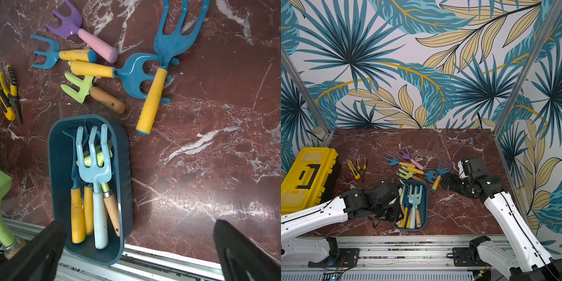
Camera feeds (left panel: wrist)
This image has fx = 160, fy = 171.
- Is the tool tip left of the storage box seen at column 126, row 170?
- No.
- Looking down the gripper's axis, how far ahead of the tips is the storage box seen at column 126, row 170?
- 6.6 inches.
